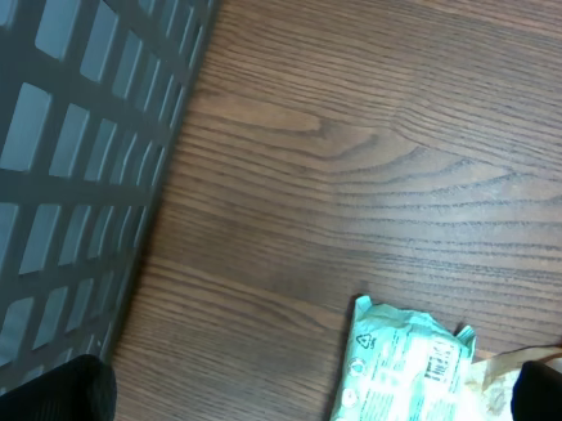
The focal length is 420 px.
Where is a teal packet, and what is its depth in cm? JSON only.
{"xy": [407, 361], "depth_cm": 25.7}
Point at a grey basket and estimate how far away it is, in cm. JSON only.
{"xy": [44, 84], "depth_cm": 13.0}
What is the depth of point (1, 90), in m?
0.114
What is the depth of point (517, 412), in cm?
9.4
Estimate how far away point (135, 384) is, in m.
0.294
